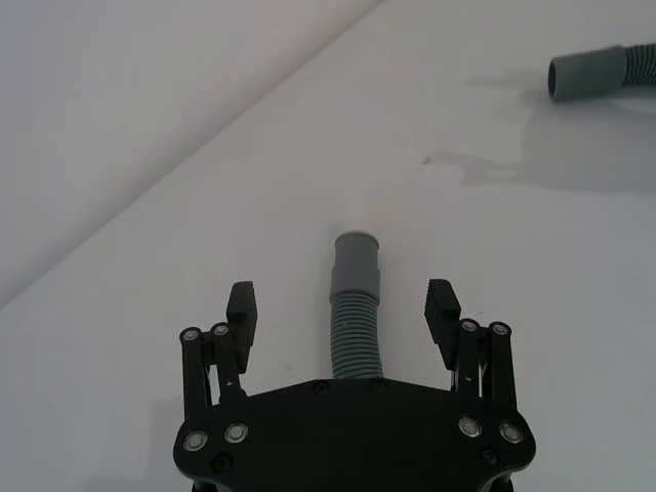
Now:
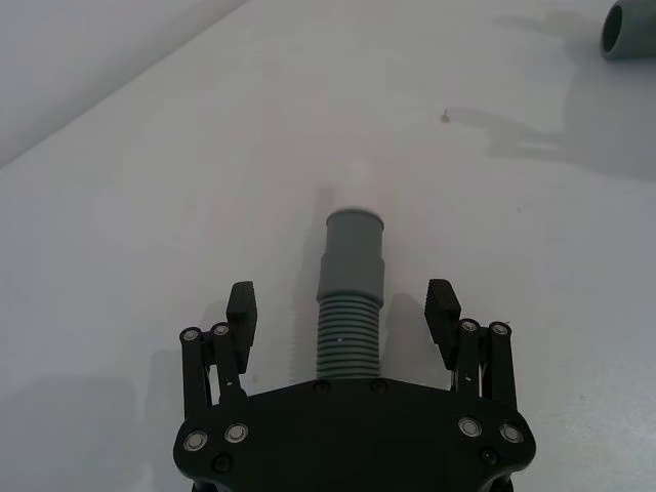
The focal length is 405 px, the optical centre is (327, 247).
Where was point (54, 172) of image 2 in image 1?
[130, 232]
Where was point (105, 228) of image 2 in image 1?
[169, 268]
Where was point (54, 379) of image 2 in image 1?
[139, 381]
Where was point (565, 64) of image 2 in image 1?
[521, 109]
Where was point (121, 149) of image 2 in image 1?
[178, 210]
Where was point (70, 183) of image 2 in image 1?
[142, 239]
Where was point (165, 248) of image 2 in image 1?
[215, 279]
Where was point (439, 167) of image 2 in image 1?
[423, 199]
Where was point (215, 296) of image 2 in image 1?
hidden
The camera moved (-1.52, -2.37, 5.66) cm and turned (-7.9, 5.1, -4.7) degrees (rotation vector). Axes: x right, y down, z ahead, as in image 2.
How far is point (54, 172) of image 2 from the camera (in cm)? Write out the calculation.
Match in image 1: (130, 232)
Lens distortion: small
With the camera's turn undone = (130, 232) rotated by (7.9, -5.1, 4.7) degrees = (84, 154)
Disparity in x = 84 - 54 = 30 px
Pixels from centre = 84 - 327 = -243 px
Depth = (focal length * move right - pixels from centre * move ahead) / disparity = (405 * (-1.52) - (-243) * 5.66) / 30 = (-615.6 - (-1375.38)) / 30 = 759.78 / 30 = 25.3 cm
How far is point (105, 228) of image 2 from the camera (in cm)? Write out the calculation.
Match in image 1: (169, 268)
Lens distortion: small
With the camera's turn undone = (169, 268) rotated by (7.9, -5.1, 4.7) degrees = (126, 197)
Disparity in y = 197 - 228 = -31 px
Pixels from centre = 197 - 247 = -50 px
Depth = (focal length * move down - pixels from centre * move ahead) / disparity = (405 * (-2.37) - (-50) * 5.66) / (-31) = (-959.85 - (-283)) / (-31) = -676.85 / (-31) = 21.8 cm
